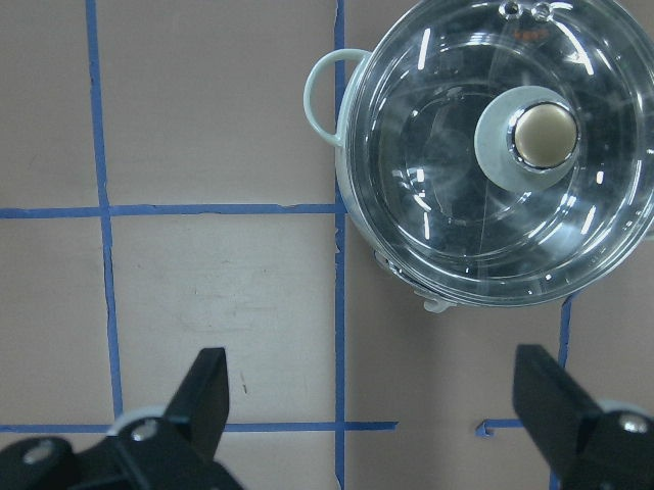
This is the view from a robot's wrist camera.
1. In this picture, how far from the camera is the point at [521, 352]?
That's 13.9 centimeters.
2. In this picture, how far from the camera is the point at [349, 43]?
That's 46.6 centimeters.
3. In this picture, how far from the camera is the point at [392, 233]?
That's 36.5 centimeters.
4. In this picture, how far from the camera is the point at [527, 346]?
That's 13.8 centimeters.
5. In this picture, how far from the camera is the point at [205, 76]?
That's 46.8 centimeters.
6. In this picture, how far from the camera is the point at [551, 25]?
That's 34.9 centimeters.
